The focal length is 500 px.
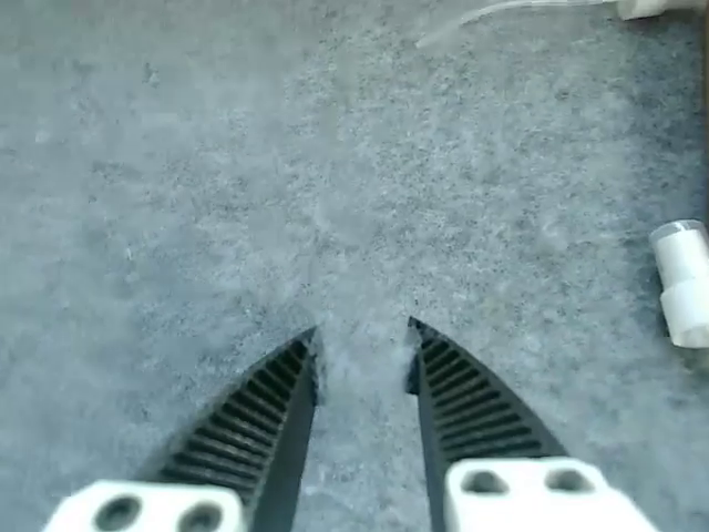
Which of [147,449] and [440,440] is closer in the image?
[440,440]

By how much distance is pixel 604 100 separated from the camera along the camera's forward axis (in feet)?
0.751

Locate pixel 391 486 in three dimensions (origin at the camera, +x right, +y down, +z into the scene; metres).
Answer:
(0.013, 0.072, 0.165)

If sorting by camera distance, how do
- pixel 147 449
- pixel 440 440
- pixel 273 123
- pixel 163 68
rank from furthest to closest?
pixel 163 68, pixel 273 123, pixel 147 449, pixel 440 440

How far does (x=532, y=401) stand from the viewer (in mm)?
171

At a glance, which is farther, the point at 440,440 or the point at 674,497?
the point at 674,497

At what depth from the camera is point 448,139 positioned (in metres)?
0.231

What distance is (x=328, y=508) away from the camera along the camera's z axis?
0.164 meters

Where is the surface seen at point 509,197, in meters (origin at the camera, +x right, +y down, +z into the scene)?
(0.066, -0.028, 0.211)

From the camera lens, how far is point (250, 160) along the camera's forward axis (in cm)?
24.1

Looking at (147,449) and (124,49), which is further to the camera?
(124,49)

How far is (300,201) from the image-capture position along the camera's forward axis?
0.739 ft

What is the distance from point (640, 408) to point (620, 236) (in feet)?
0.217

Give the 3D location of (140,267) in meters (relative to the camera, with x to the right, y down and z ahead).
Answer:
(-0.093, 0.001, 0.220)

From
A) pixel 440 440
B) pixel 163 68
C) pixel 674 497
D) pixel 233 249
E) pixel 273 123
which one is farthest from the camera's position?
pixel 163 68

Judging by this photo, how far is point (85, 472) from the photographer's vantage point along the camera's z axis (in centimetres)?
18.1

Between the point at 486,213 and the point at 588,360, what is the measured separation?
0.069 metres

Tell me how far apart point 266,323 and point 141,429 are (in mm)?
59

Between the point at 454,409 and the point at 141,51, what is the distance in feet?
0.933

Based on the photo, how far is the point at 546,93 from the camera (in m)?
0.235

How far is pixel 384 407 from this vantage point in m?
0.177

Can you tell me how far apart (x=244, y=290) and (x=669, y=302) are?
0.157 m

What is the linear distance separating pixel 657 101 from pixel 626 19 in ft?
0.187
